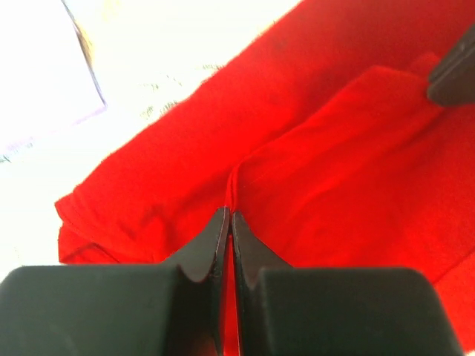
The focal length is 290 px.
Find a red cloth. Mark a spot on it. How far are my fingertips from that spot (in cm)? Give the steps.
Where the fingertips would meet: at (228, 216), depth ~ 14.9 cm
Red cloth: at (367, 174), depth ~ 17.8 cm
Ahead = object depth - fingertip depth = 17.8 - 14.9 = 2.9 cm
Right of the fingertips ~ 8.4 cm
Down from the fingertips ~ -2.2 cm
Total distance = sqrt(ahead**2 + right**2 + down**2) = sqrt(2.9**2 + 8.4**2 + (-2.2)**2) = 9.2 cm
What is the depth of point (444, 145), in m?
0.170
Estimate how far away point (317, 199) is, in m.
0.185
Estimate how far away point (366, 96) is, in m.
0.162
